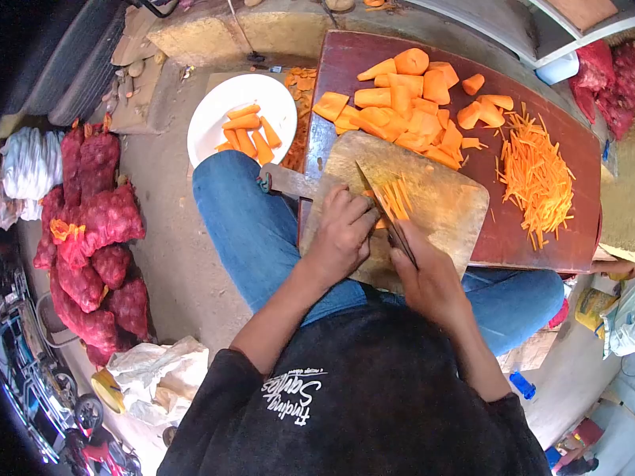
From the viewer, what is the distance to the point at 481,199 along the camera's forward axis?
0.357 m

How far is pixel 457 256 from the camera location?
377 millimetres

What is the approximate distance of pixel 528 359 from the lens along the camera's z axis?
0.859 metres

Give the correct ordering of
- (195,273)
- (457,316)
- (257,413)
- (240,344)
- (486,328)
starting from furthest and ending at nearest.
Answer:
(195,273), (486,328), (240,344), (457,316), (257,413)

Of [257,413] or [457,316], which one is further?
[457,316]

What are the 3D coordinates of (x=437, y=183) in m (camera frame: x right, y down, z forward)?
(0.197, -0.094, 0.362)

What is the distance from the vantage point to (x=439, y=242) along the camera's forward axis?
0.379m

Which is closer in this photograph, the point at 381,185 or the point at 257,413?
the point at 257,413

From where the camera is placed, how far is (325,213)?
0.343m

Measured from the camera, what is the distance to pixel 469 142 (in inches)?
14.48

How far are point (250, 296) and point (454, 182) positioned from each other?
401mm

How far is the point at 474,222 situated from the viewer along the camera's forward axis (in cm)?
36.6

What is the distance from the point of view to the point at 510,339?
345 millimetres

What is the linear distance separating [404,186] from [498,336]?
0.357 m

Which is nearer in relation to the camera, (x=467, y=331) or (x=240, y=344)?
(x=467, y=331)

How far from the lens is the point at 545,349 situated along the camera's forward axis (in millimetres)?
837

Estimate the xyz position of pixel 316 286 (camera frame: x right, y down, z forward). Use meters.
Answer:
(-0.003, 0.069, 0.347)

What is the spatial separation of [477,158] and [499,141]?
0.248ft

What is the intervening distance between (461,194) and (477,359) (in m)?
0.273

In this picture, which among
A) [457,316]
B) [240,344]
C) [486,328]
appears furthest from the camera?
[486,328]

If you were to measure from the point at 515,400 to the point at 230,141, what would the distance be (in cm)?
103.7

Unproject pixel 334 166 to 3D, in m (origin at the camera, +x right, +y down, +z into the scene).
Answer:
(0.024, -0.113, 0.372)

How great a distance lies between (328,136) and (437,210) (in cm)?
22.5
